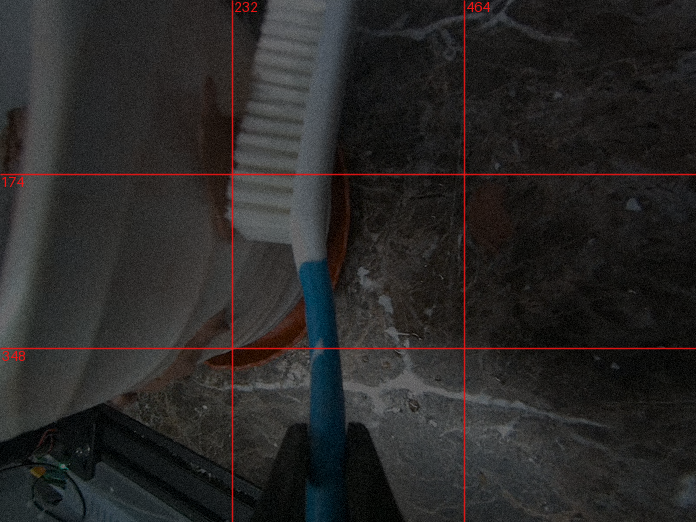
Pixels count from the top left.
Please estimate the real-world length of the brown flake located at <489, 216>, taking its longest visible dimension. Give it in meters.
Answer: around 0.039 m
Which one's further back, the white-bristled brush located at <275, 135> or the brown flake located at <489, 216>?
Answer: the brown flake
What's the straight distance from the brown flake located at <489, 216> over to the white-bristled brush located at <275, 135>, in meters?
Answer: around 0.141 m
